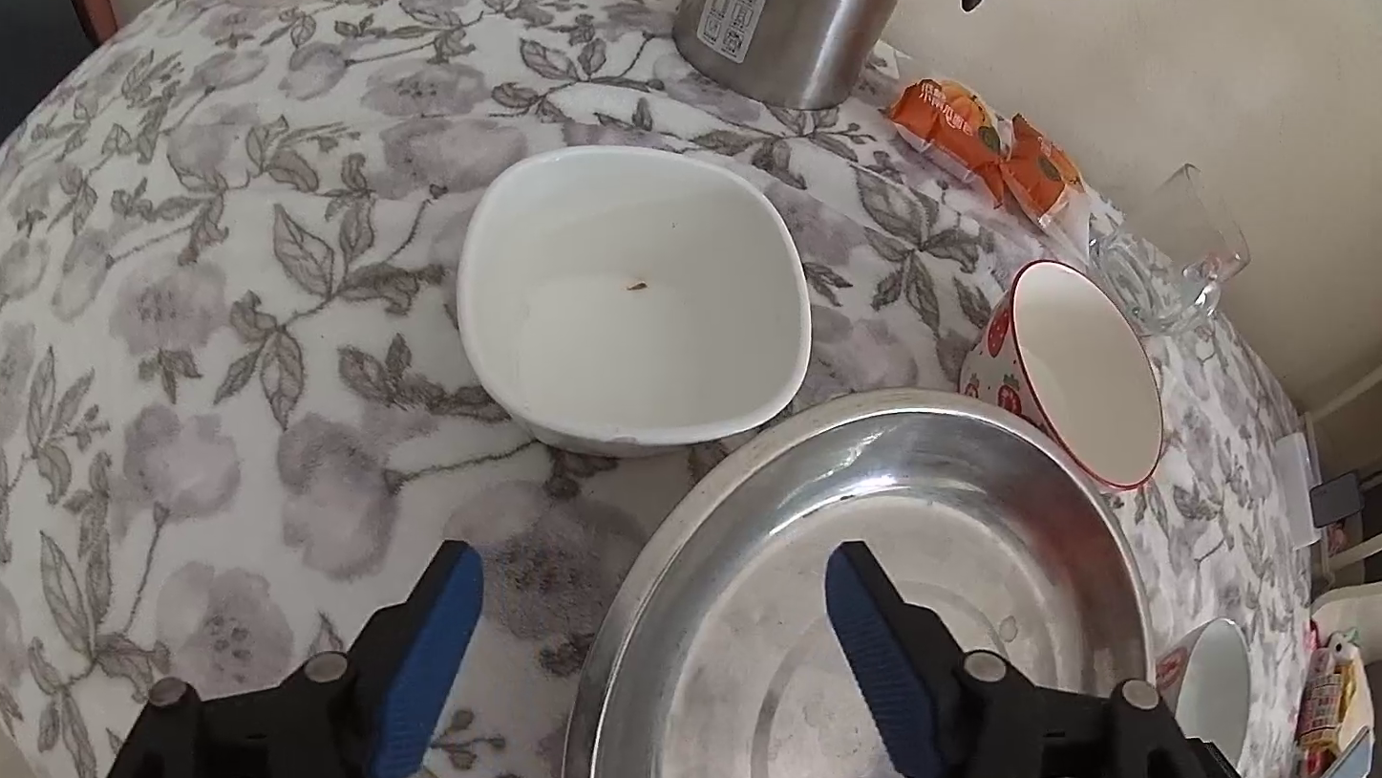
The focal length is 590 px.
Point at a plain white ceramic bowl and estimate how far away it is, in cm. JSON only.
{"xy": [633, 308], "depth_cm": 24.7}
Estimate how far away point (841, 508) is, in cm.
19.4
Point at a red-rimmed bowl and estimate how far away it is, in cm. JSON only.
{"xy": [1058, 356], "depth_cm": 27.2}
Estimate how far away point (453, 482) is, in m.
0.205
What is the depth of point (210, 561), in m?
0.172
